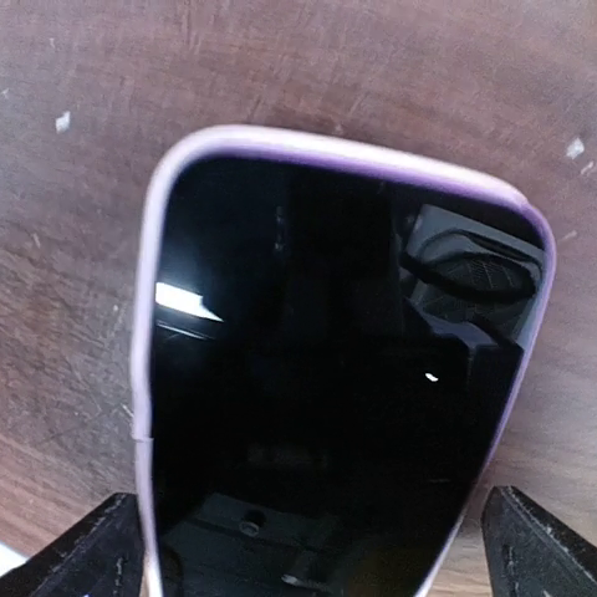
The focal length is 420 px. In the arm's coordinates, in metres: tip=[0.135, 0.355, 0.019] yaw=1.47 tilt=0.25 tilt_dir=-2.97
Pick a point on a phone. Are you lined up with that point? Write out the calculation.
Phone: at (341, 295)
Going straight down, the gripper lands at: (316, 520)
Offset right in the picture ≈ 0.006 m
Offset up in the picture ≈ 0.056 m
Picture right, in the arm's axes = (cos(yaw), sin(yaw)) = (cos(1.47), sin(1.47)) = (0.101, 0.995)
Picture up, in the arm's axes = (-sin(yaw), cos(yaw)) = (-0.995, 0.101)
Move = offset right × picture right + offset up × picture up = 0.006 × (0.101, 0.995) + 0.056 × (-0.995, 0.101) = (-0.055, 0.012) m
Goal = tip + move = (0.135, 0.355) + (-0.055, 0.012) = (0.080, 0.367) m
Distance to move = √((-0.055)² + 0.012²) = 0.056 m
Lined up (within 0.02 m)? 0.056 ≥ 0.02, so no
